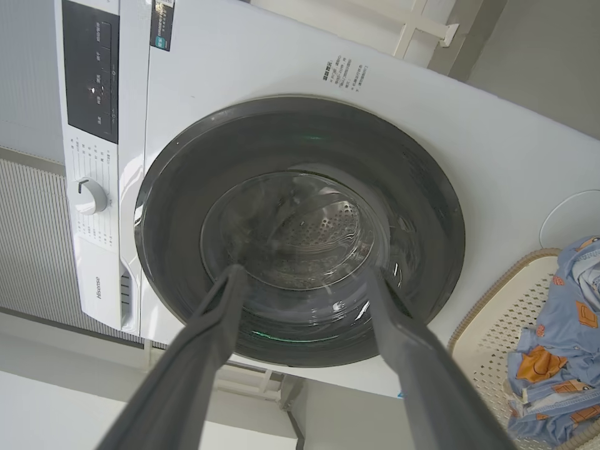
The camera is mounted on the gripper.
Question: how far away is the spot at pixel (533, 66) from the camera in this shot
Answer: 0.710 meters

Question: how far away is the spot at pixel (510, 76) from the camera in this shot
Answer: 0.775 meters

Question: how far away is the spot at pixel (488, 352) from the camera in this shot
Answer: 0.513 meters

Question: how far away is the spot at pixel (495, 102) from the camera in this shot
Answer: 0.345 meters

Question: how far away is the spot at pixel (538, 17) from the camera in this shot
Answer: 0.736 meters

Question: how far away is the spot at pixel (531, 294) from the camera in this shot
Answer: 0.456 meters

